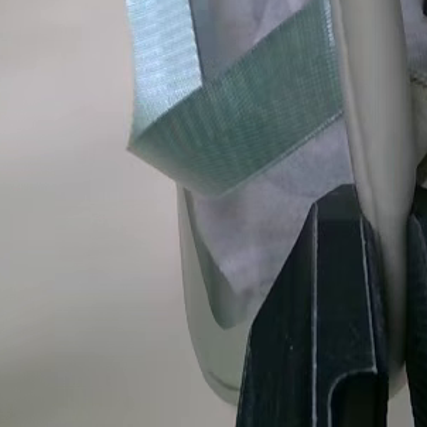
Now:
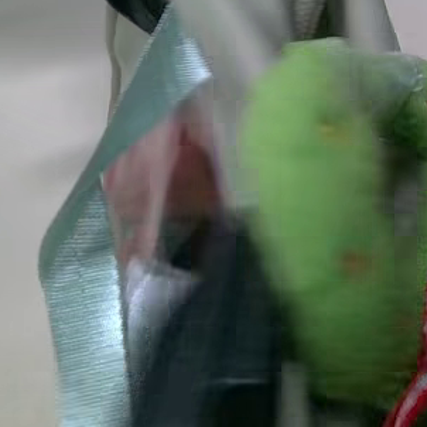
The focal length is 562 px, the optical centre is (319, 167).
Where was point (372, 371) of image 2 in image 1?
moved
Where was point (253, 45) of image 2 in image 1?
out of view
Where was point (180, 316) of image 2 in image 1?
on the gripper
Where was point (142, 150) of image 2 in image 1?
out of view
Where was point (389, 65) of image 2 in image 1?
out of view
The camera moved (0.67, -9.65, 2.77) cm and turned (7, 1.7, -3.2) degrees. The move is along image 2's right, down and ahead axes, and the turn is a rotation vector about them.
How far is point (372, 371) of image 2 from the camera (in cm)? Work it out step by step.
Same point in image 1: it moved, so can't triangulate
Estimated depth: about 8.0 cm
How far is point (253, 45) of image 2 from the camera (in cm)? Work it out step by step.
Same point in image 1: out of view, so can't triangulate
Estimated depth: about 10.6 cm
